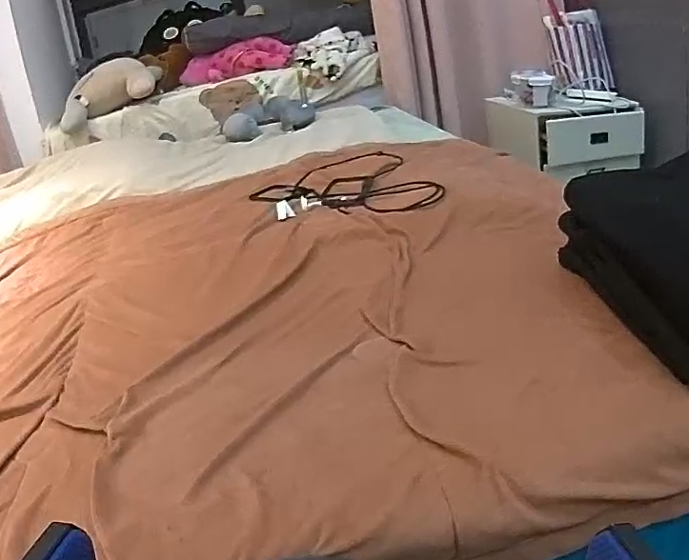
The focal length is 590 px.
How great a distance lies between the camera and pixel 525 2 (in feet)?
6.54

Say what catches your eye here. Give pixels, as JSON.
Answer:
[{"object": "orange bed", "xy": [252, 363]}]

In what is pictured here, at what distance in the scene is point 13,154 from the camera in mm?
1831

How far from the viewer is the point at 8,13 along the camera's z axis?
164.9 centimetres

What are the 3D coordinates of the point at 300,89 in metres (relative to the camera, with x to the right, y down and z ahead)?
(-0.159, -0.708, 2.086)

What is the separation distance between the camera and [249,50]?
84.53 inches

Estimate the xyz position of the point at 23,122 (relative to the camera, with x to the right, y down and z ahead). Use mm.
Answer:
(-1132, -594, 1819)

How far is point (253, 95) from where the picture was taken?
2045 mm

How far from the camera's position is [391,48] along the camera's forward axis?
6.542 feet

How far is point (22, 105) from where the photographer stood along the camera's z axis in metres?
1.79

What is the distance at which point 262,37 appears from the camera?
2201 mm
